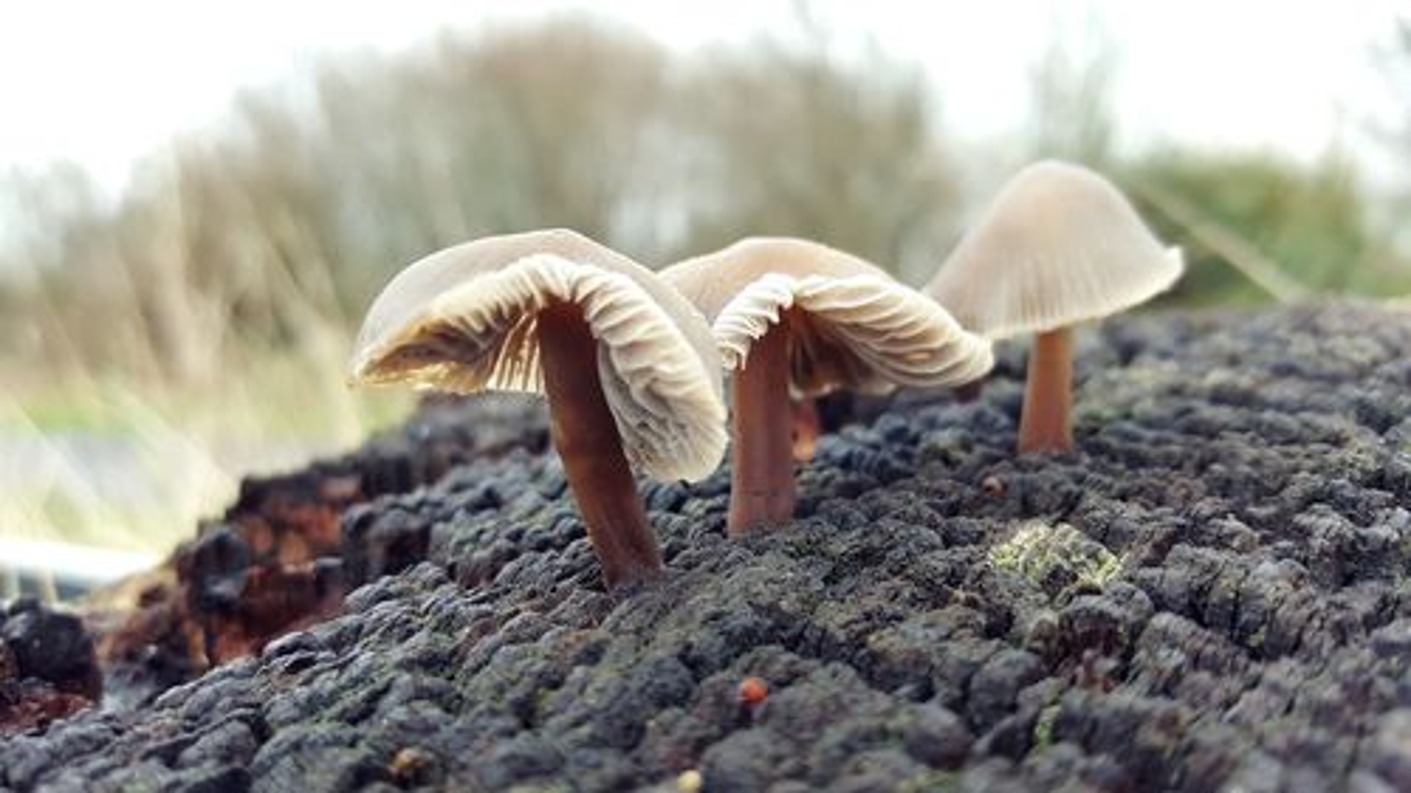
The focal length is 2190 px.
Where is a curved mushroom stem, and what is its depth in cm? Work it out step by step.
Position in the image: (594, 450)
Edge pixels: (551, 306), (633, 579)
Apparent span = sqrt((633 - 551)^2 + (579 - 306)^2) = 285 px
Physical span: about 2.1 cm
Distance from the camera = focal length * physical span / apparent span = 2190 * 2.1 / 285 = 16.1 cm
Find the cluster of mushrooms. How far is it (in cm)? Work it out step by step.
Position in the image: (760, 337)
Edge pixels: (354, 382), (1178, 275)
Apparent span = sqrt((1178 - 354)^2 + (382 - 275)^2) = 831 px
Physical span: about 6.3 cm
Distance from the camera = focal length * physical span / apparent span = 2190 * 6.3 / 831 = 16.6 cm
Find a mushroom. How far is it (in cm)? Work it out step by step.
Position in the image: (565, 356)
Edge pixels: (416, 263), (712, 469)
Apparent span = sqrt((712 - 416)^2 + (469 - 263)^2) = 361 px
Physical span: about 2.6 cm
Distance from the camera = focal length * physical span / apparent span = 2190 * 2.6 / 361 = 15.8 cm
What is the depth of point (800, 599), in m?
0.154
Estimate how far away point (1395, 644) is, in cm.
14.4
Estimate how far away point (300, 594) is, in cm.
20.1
